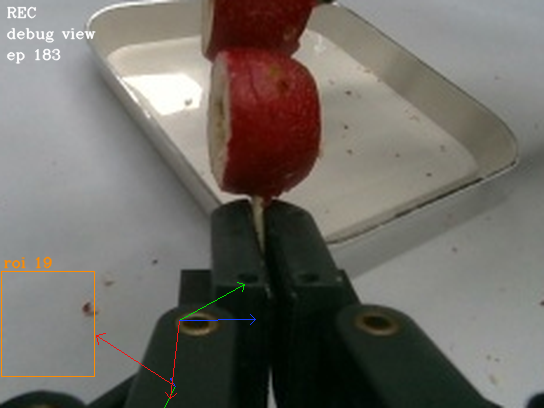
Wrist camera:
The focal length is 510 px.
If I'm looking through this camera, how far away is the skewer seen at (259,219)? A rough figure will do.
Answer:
Around 10 cm
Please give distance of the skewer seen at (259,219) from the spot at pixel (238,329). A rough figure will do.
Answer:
Around 3 cm
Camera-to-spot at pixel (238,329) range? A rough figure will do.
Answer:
Around 7 cm
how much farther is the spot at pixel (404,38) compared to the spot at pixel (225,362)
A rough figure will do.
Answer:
Around 26 cm
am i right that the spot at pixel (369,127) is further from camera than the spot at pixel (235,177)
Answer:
Yes
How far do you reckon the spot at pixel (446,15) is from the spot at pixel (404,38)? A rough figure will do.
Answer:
Around 7 cm
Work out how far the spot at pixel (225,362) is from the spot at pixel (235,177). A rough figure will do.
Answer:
Around 4 cm
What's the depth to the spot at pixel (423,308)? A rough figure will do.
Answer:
Around 17 cm
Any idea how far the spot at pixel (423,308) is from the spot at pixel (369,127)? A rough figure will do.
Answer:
Around 9 cm
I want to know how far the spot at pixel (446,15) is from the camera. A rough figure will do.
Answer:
Around 37 cm
